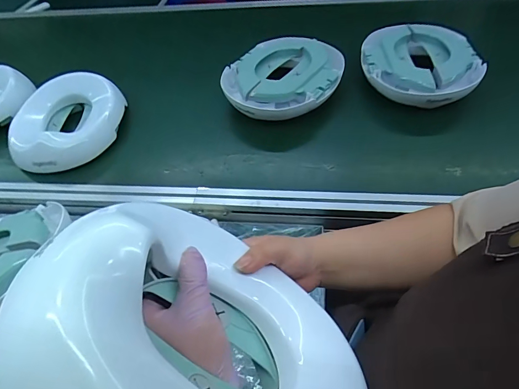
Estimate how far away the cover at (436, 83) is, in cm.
78.8
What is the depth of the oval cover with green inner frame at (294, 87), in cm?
82.0
